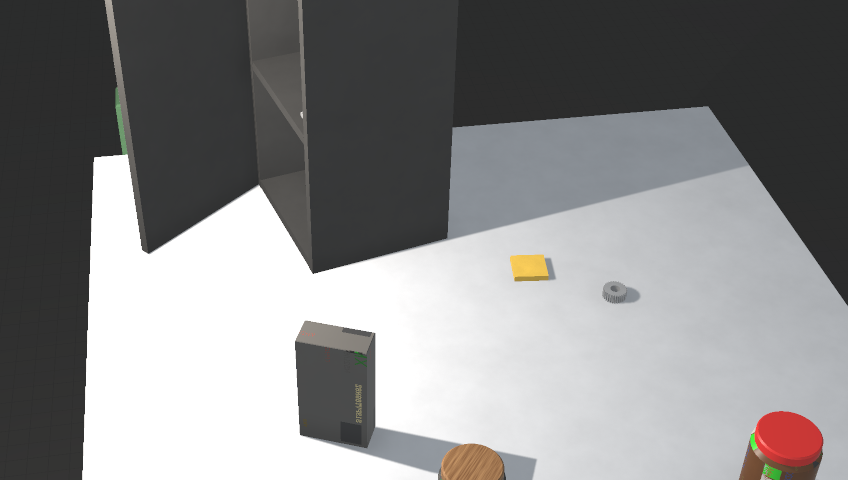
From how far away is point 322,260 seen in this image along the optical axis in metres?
1.78

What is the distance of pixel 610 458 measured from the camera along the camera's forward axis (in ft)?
4.98

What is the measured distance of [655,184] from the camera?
6.515 feet

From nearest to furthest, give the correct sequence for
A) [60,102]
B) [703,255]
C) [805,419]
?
[805,419] < [703,255] < [60,102]

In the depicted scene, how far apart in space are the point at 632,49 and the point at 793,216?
975 millimetres

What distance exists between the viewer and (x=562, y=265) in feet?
5.96

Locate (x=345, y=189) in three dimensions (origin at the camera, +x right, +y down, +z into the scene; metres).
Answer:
(-0.110, -0.071, 1.720)

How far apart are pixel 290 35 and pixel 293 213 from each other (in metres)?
0.27

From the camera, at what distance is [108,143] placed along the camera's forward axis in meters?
3.58

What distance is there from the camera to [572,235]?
1.87m

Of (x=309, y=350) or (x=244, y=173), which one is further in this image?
(x=244, y=173)

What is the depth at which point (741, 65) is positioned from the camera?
4038 millimetres

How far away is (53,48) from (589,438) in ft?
9.78

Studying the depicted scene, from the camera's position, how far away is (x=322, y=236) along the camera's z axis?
1.75m

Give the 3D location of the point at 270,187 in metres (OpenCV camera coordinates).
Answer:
(-0.241, -0.082, 1.927)

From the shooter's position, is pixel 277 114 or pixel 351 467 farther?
pixel 277 114

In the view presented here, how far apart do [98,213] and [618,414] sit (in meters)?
0.85
